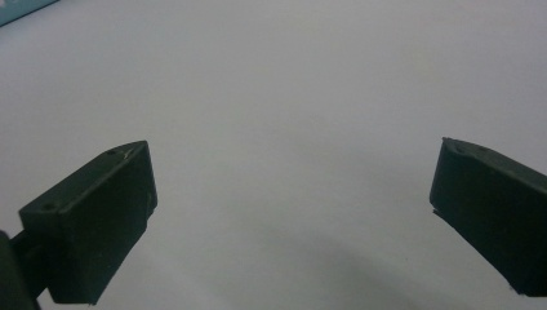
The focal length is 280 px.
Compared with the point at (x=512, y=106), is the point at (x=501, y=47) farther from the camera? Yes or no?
yes

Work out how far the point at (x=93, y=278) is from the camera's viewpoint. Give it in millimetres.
62 millimetres

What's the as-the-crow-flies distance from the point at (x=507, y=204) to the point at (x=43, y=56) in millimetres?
394 millimetres

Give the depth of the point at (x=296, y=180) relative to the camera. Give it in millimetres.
161 millimetres

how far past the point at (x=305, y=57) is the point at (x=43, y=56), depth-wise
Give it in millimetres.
52 millimetres

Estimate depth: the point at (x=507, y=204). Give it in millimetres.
66 millimetres

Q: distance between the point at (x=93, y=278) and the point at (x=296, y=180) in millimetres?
113 millimetres

